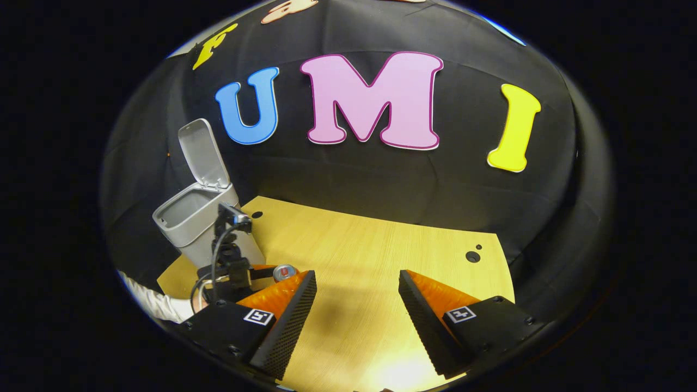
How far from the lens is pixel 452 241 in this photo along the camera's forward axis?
0.493 m

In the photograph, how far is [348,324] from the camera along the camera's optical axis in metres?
0.300

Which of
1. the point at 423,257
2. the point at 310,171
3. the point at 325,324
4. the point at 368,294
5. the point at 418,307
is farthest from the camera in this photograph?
the point at 310,171

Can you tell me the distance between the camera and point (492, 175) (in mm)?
365

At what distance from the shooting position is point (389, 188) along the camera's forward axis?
0.511 m

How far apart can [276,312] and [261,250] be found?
52.6 centimetres

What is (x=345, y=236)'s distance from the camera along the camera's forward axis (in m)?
0.559

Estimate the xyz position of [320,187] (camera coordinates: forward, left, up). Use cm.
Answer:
(59.2, 10.2, 5.3)

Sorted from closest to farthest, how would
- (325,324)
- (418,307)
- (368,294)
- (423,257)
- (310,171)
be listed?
(418,307) < (325,324) < (368,294) < (423,257) < (310,171)

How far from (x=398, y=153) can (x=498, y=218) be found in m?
0.438

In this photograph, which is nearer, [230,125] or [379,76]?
[379,76]

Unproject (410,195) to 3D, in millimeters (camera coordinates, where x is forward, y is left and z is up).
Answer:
(505, -182, 17)

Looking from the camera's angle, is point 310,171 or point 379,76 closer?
point 379,76

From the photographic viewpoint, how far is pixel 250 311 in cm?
6.5

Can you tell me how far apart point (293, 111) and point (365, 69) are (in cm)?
24.5

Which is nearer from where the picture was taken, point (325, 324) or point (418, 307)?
point (418, 307)

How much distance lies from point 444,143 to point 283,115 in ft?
1.505

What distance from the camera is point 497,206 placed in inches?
16.26

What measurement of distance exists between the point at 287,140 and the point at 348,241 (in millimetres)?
415

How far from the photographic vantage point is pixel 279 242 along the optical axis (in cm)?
55.1

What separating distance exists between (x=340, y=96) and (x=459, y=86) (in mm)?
301

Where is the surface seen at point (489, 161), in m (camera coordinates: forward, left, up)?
(0.347, -0.376, 0.118)

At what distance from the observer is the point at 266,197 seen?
2.530 feet
